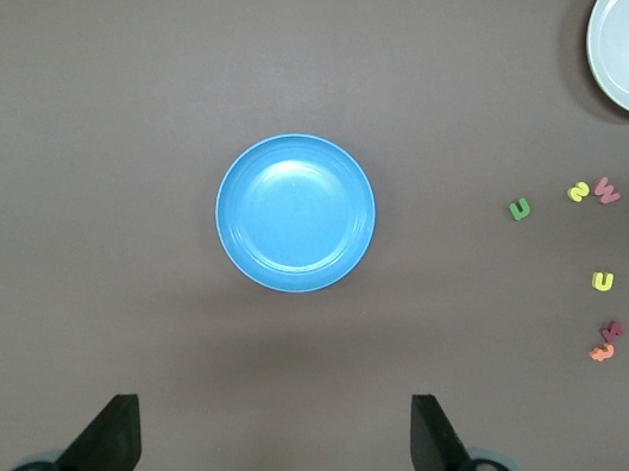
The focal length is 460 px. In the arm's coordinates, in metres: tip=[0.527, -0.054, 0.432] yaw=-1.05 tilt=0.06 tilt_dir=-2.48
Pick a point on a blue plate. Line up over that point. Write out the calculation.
Blue plate: pixel (295, 212)
Where the gripper would land: (294, 228)
Offset right in the picture ≈ 0.002 m
Offset up in the picture ≈ 0.021 m
Picture right, in the arm's axes = (cos(yaw), sin(yaw)) = (cos(-1.05), sin(-1.05)) = (0.498, -0.867)
Picture up, in the arm's axes = (-sin(yaw), cos(yaw)) = (0.867, 0.498)
Move = offset right × picture right + offset up × picture up = 0.002 × (0.498, -0.867) + 0.021 × (0.867, 0.498) = (0.019, 0.009) m
New position = tip + move = (0.527, -0.054) + (0.019, 0.009) = (0.546, -0.045) m
Length of the move = √(0.019² + 0.009²) = 0.021 m
Already lined up (within 0.02 m)? 0.021 ≥ 0.02, so no
